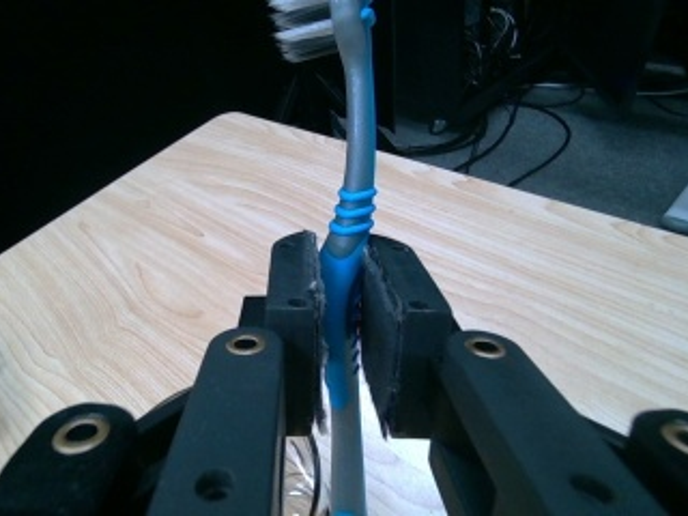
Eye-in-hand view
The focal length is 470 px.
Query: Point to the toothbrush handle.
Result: column 340, row 291
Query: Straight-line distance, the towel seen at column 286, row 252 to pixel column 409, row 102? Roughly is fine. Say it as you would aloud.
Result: not in this picture
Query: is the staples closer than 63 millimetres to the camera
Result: no staples visible
